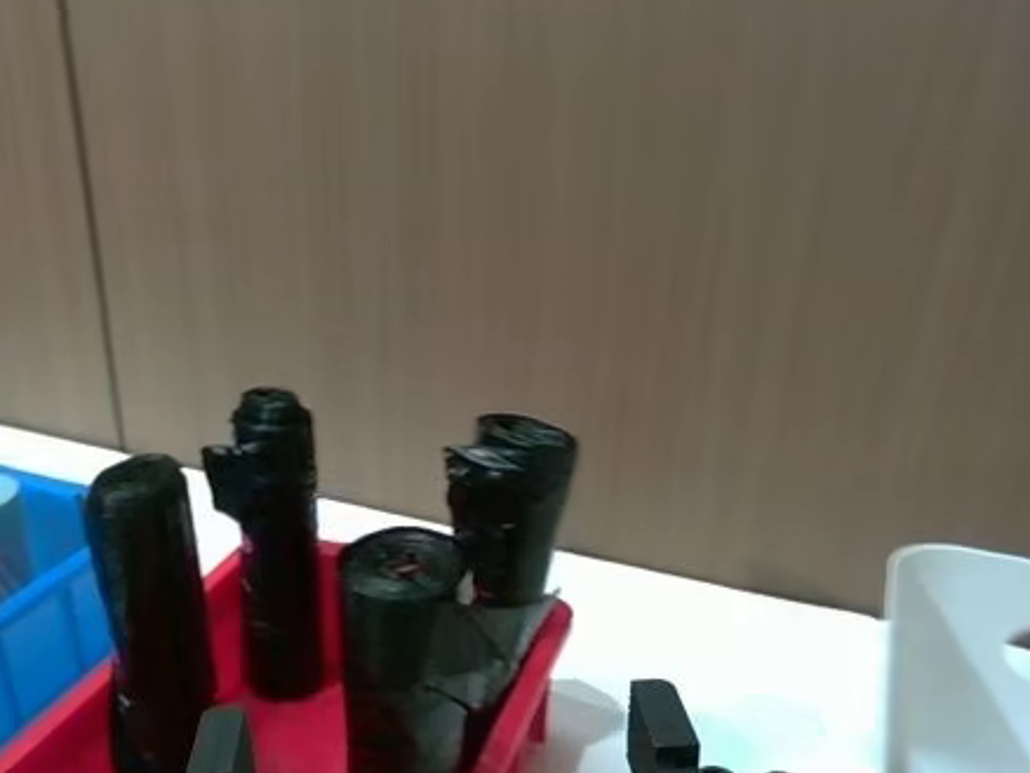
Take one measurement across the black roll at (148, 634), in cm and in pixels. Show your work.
Physical size ≈ 3.5 cm
Opposite edges: (114, 638), (205, 628)
Size in pixels = √((205 - 114)² + (638 - 628)²) = 92 px
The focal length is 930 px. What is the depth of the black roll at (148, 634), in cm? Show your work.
Depth = focal length × physical size / size in pixels = 930 × 3.5 / 92 = 35.4 cm
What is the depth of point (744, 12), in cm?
46.0
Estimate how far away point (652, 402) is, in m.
0.556
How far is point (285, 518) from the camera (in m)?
0.434
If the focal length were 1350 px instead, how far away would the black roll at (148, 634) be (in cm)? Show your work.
Depth = focal length × physical size / size in pixels = 1350 × 3.5 / 92 = 51.4 cm
